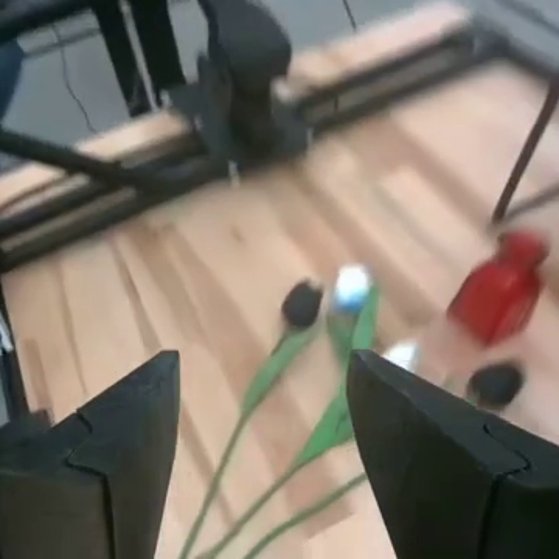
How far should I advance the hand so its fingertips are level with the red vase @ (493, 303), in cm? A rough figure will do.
approximately 29 centimeters

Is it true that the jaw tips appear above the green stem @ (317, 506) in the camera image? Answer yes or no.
yes

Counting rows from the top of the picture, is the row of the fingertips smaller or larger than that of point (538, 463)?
smaller

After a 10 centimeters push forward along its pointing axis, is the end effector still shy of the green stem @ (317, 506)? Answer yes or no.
yes

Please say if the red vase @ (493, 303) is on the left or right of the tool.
right

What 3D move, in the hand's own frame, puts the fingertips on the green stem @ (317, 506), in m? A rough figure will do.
0.07 meters right, then 0.25 meters down, then 0.22 meters forward

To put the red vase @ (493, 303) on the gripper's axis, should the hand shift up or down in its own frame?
down

